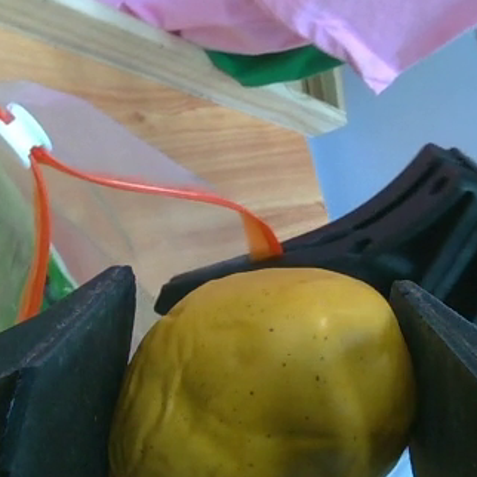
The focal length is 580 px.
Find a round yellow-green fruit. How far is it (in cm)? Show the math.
Location: (264, 414)
Endpoints: (114, 418), (412, 418)
Span in pixels = 412 - 114 = 298 px
True span ~ 5.9 cm
Distance from the camera = focal length * true span / span in pixels = 580 * 5.9 / 298 = 11.5 cm
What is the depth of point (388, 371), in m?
0.114
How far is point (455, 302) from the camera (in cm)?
19.1
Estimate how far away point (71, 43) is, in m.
0.451
